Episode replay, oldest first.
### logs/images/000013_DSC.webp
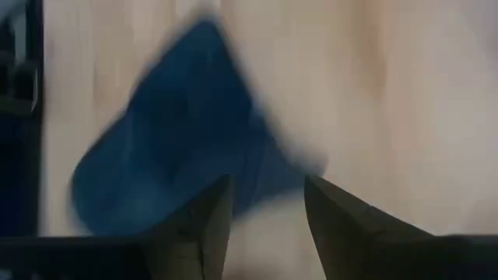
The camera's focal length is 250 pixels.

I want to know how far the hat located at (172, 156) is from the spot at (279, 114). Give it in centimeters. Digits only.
10.6
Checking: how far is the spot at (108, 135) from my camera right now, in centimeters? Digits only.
24.7
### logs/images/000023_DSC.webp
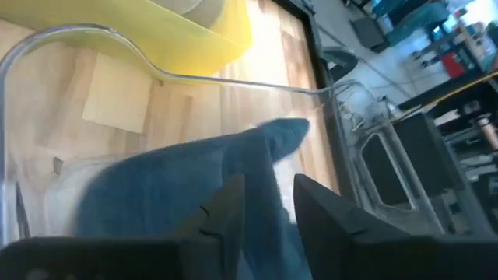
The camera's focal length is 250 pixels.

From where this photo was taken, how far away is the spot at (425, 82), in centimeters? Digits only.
387.0
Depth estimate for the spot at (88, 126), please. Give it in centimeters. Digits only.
17.3
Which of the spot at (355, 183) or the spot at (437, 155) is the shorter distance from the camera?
spot at (355, 183)
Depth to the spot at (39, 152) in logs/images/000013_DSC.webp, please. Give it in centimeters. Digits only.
25.5
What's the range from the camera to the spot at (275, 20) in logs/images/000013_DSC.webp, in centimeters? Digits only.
23.9
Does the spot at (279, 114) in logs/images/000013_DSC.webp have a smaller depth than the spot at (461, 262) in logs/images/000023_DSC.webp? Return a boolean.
false
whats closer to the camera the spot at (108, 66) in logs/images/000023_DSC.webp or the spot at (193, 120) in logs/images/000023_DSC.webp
spot at (108, 66) in logs/images/000023_DSC.webp
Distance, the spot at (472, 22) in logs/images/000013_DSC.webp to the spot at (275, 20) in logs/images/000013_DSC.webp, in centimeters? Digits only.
16.8
